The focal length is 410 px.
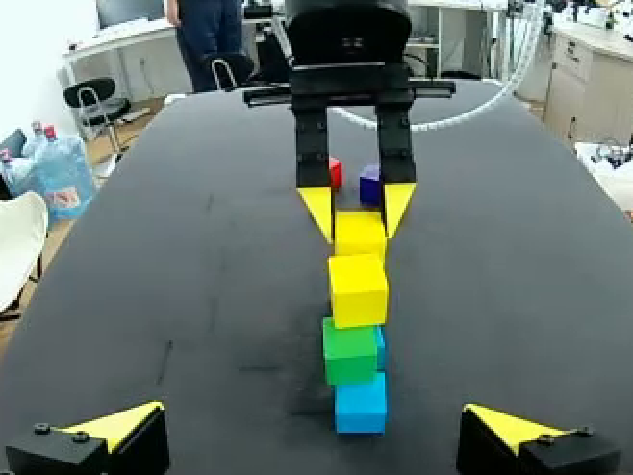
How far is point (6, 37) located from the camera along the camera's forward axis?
1744 mm

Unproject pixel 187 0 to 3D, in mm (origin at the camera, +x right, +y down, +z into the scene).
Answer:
(-572, -1078, 1540)

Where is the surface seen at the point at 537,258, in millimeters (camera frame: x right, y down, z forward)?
(215, 18, 352)

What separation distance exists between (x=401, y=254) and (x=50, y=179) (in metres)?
1.984

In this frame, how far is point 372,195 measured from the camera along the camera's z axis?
426mm

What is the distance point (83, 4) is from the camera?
95.62 inches

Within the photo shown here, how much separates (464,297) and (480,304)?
0.015 meters

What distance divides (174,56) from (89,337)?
129.74 inches

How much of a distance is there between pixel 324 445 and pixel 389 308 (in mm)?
127

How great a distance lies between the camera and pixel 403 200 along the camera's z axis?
0.818 ft

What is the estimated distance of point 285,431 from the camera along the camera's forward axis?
0.244 m

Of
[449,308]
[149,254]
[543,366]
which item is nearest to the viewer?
[543,366]

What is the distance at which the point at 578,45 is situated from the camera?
1.523 m

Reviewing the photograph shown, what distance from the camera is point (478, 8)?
7.248 feet

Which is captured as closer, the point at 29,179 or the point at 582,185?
the point at 582,185

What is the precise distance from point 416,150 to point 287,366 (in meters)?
0.356

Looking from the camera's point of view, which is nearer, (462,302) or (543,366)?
(543,366)

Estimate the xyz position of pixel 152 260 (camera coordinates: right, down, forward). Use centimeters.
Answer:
(-16.5, 2.2, 38.7)

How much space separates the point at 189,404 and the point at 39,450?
0.728ft

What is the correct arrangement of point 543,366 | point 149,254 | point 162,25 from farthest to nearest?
1. point 162,25
2. point 149,254
3. point 543,366

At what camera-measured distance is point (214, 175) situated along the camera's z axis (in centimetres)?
51.0

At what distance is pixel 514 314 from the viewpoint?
11.99 inches
